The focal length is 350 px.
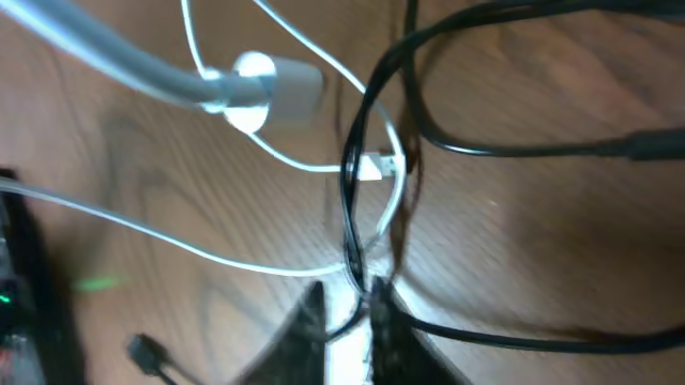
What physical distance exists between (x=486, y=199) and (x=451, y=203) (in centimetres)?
1.6

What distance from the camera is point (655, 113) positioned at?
0.130 m

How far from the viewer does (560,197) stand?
0.465ft

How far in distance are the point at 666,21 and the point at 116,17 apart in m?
0.428

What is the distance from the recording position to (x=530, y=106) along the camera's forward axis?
15.1cm

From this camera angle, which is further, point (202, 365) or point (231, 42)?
point (231, 42)

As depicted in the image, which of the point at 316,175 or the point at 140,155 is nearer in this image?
the point at 316,175

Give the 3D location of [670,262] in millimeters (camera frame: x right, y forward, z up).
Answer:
(118, 123, -26)

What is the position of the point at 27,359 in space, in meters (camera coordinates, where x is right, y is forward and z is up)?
(-0.270, 0.298, -0.146)

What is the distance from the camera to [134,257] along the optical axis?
0.939 feet

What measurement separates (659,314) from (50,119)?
543mm

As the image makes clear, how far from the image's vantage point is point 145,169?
292 millimetres

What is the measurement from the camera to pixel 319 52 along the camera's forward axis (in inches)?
8.29

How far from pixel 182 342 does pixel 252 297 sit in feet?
0.247

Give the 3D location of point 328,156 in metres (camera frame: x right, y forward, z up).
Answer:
(-0.007, 0.201, 0.020)

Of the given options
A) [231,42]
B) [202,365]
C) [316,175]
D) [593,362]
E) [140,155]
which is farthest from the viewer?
[140,155]

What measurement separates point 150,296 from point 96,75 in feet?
0.797

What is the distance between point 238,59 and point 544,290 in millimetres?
234

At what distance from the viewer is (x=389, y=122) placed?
0.182 metres

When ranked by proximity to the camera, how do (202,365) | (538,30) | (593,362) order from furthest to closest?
(202,365) → (538,30) → (593,362)

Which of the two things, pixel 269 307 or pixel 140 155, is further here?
pixel 140 155

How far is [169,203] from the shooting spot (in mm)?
270

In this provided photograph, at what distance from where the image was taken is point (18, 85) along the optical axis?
46.2 centimetres
